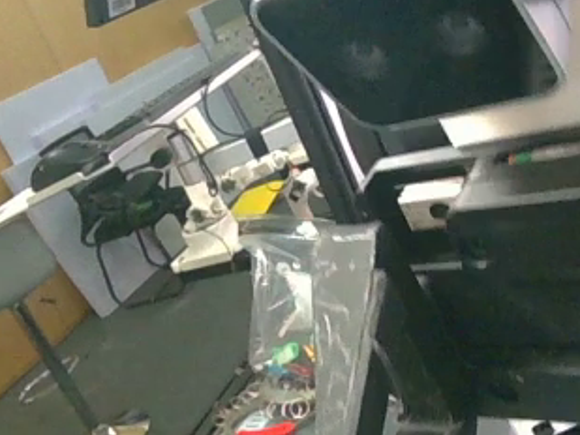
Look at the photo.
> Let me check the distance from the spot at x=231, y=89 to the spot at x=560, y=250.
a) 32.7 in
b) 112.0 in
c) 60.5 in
a
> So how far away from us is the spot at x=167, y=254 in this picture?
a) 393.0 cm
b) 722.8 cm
a
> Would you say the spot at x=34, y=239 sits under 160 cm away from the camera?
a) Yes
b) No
b
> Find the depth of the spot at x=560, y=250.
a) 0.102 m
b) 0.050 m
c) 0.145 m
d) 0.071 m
c
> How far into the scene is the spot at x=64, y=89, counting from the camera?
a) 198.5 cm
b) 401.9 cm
b
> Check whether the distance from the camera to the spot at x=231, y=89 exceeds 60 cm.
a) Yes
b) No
a
